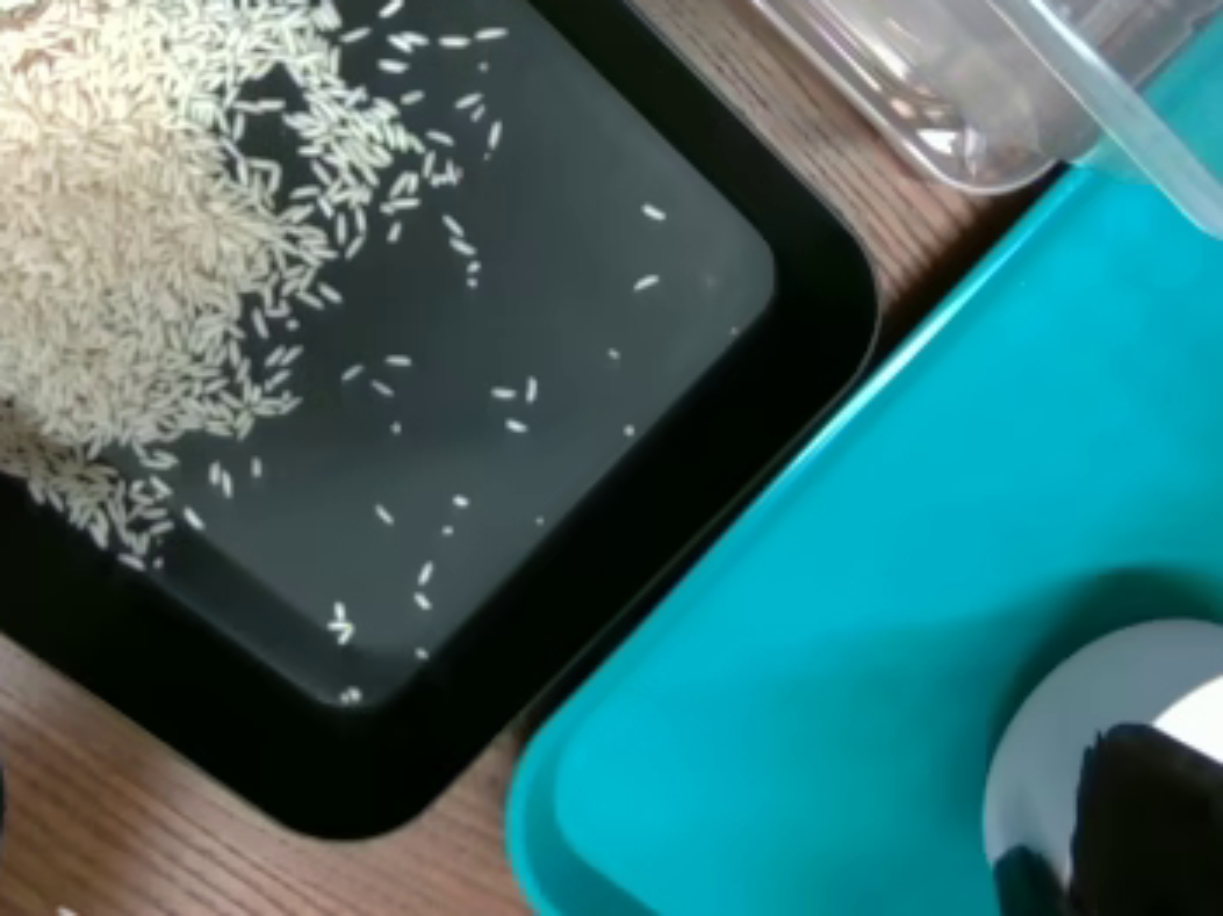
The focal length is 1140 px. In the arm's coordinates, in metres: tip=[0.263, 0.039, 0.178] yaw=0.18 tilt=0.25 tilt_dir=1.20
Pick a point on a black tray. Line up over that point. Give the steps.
Black tray: at (705, 363)
Going straight down, the gripper lands at: (439, 322)
Offset right in the image ~ 0.066 m
Offset up in the image ~ -0.011 m
Image right, in the arm's axes = (cos(yaw), sin(yaw)) = (cos(0.18), sin(0.18)) = (0.984, 0.179)
Image up, in the arm's axes = (-sin(yaw), cos(yaw)) = (-0.179, 0.984)
Move = offset right * image right + offset up * image up = 0.066 * (0.984, 0.179) + (-0.011) * (-0.179, 0.984) = (0.067, 0.001) m
Goal = tip + move = (0.263, 0.039) + (0.067, 0.001) = (0.330, 0.040) m
Distance to move = sqrt(0.067**2 + 0.001**2) = 0.067 m
Lined up already (within 0.02 m)? 0.067 >= 0.02, so no
